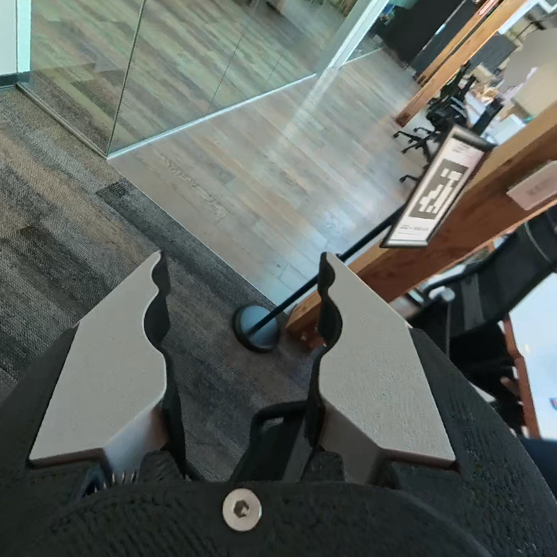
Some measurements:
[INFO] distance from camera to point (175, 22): 134cm
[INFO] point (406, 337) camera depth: 9cm
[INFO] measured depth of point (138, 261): 138cm
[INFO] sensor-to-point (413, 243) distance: 101cm
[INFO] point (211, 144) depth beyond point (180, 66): 57cm
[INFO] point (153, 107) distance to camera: 165cm
